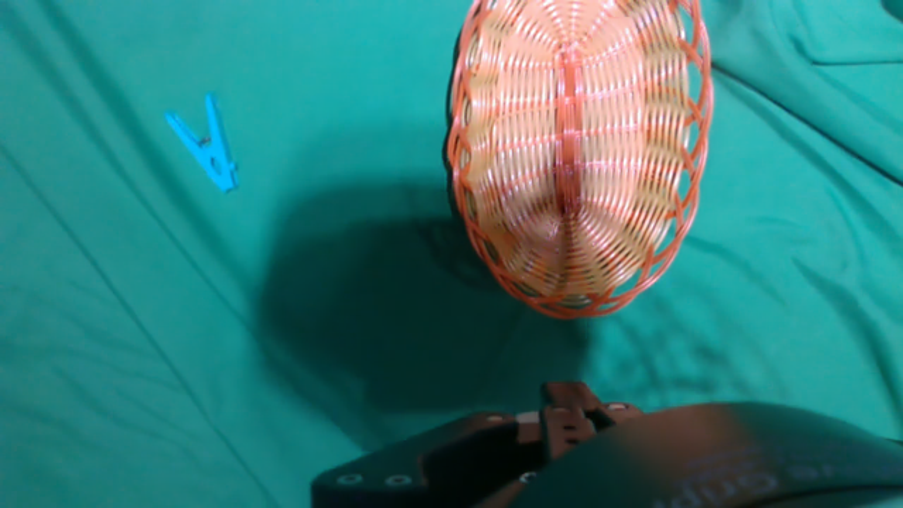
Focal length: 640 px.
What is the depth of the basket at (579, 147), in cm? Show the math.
Physical size ≈ 15.0 cm
Edges: (449, 159), (704, 159)
Size in the image = 704 − 449 = 255 px
Distance = focal length × physical size ÷ size in the image = 640 × 15.0 ÷ 255 = 37.6 cm
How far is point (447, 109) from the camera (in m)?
0.389
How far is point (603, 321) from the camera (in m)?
0.436
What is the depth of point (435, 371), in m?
0.439
